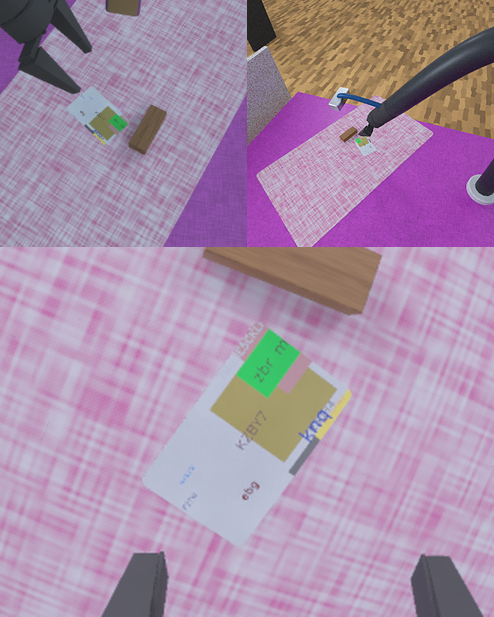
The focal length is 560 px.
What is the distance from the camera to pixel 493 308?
247 millimetres

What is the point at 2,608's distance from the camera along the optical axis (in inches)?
9.41

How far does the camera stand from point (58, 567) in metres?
0.239

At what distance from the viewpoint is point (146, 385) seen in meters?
0.231

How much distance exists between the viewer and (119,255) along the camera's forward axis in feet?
0.725

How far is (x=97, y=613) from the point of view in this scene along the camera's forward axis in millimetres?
245

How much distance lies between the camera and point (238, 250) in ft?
0.684

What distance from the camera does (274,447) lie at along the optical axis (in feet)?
0.795
